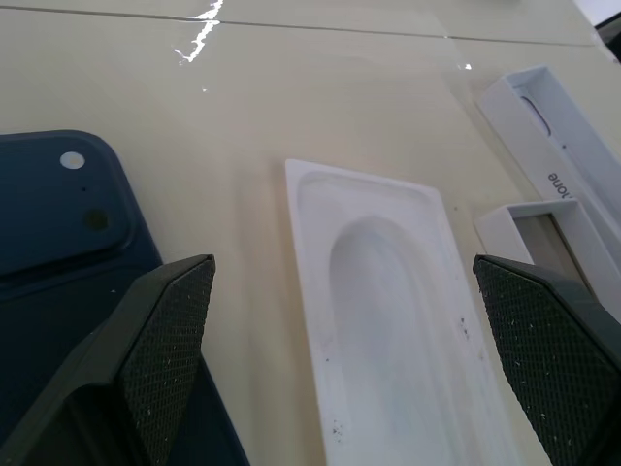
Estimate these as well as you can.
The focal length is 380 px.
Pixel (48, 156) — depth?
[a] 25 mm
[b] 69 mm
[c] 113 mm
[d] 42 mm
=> c
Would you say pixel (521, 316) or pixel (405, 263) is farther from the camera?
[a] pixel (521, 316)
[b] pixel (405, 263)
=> b
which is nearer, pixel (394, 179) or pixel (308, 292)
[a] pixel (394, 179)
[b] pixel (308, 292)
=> b
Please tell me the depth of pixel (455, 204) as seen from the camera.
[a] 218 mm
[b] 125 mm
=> a
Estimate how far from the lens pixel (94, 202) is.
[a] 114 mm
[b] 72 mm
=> a
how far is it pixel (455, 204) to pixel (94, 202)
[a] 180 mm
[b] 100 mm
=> a
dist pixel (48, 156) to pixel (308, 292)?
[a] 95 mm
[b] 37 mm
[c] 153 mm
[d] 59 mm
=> a
